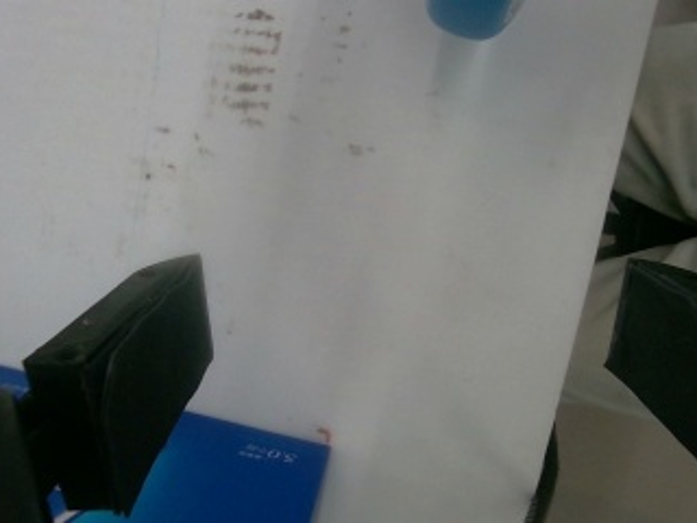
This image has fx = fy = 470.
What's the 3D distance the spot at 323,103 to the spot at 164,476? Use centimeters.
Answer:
23.5
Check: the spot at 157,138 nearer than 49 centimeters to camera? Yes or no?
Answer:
Yes.
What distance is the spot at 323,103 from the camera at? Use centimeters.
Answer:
29.9
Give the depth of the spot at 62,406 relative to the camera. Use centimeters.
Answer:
6.2
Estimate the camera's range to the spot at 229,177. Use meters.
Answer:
0.308
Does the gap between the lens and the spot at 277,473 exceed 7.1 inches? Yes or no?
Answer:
Yes.
